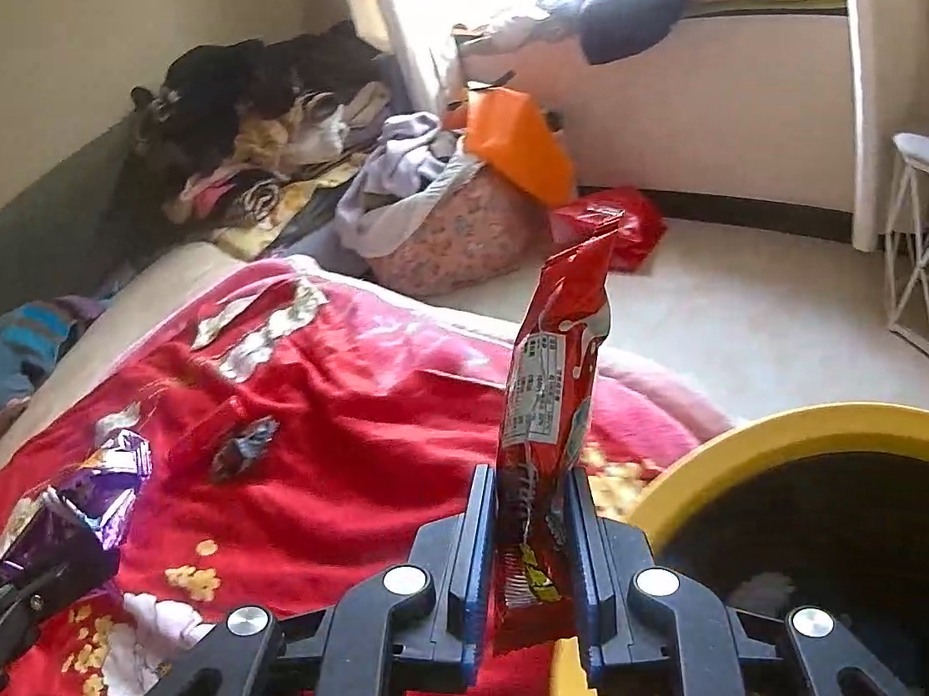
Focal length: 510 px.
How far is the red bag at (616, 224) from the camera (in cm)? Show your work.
True size ≈ 29.5 cm
Edge pixels: (569, 203), (656, 243)
Size in pixels = √((656 − 569)² + (243 − 203)²) = 96 px
Distance = focal length × true size ÷ size in pixels = 510 × 29.5 ÷ 96 = 156.7 cm
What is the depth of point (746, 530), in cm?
26.1
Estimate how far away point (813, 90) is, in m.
1.024
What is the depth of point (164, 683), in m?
0.047
